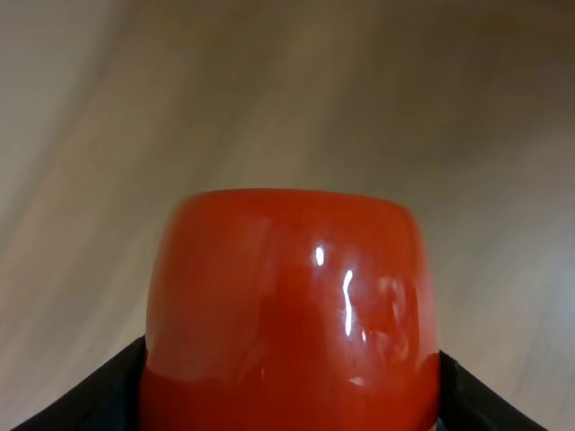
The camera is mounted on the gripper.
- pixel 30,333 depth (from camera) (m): 0.290
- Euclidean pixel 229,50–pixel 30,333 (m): 0.272
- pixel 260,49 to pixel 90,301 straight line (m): 0.241
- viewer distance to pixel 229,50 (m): 0.323
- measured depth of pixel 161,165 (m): 0.308
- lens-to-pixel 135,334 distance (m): 0.284
